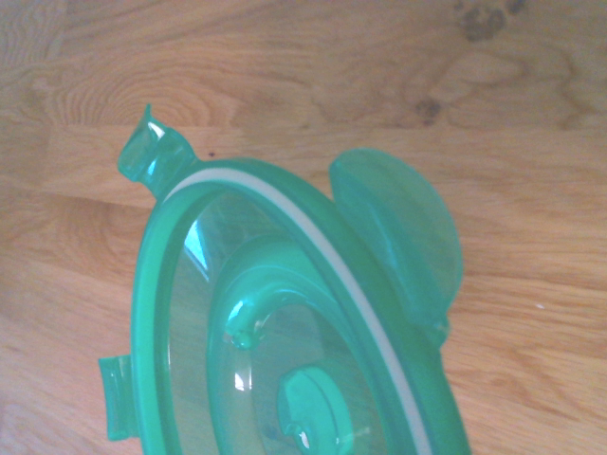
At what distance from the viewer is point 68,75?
1.349ft

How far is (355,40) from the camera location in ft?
0.859

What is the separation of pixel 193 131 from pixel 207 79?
3.0cm

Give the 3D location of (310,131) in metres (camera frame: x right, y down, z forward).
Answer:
(0.003, -0.044, 0.274)

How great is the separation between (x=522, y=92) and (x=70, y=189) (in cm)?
30.6

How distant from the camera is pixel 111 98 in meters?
0.378

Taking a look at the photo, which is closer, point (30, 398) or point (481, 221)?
point (481, 221)

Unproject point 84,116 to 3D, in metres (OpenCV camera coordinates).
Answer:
(-0.150, -0.073, 0.396)

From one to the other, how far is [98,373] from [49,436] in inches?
2.79

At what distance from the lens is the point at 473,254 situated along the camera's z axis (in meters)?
0.227

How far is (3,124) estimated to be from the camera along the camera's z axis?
1.527ft

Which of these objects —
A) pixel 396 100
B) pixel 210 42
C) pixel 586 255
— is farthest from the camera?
pixel 210 42

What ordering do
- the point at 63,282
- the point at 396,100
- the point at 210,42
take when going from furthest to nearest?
1. the point at 63,282
2. the point at 210,42
3. the point at 396,100

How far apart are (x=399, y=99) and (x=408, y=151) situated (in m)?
0.023

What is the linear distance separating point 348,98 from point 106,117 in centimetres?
19.1

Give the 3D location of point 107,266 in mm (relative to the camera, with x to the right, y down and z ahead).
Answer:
(-126, 28, 369)

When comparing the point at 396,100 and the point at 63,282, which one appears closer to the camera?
the point at 396,100

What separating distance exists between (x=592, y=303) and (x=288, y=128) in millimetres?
154

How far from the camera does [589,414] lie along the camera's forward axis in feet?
0.676

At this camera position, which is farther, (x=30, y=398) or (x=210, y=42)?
(x=30, y=398)

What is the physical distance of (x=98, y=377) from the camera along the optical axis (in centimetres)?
36.7

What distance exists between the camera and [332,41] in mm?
269

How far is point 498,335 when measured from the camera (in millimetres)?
224
